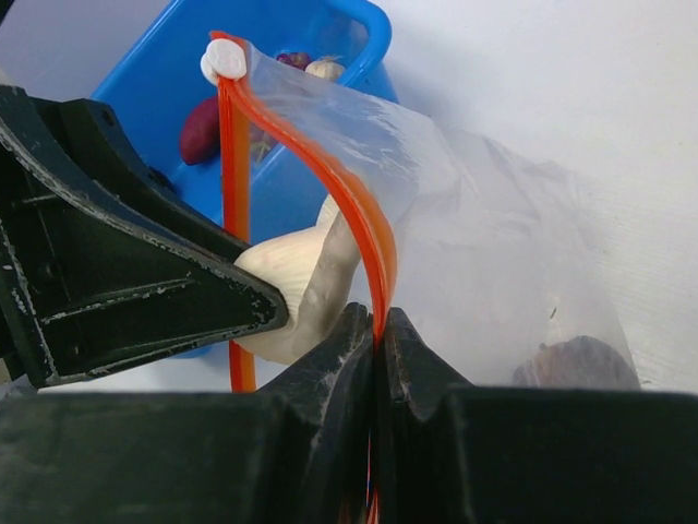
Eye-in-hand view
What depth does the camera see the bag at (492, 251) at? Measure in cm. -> Depth: 34.7 cm.
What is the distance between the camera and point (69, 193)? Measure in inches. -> 6.1 in from the camera.
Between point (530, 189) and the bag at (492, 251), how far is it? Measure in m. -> It comes to 0.072 m.
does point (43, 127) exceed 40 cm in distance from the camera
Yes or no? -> no
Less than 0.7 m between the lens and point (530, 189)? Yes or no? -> yes
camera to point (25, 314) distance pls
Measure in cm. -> Estimated at 16.0 cm.
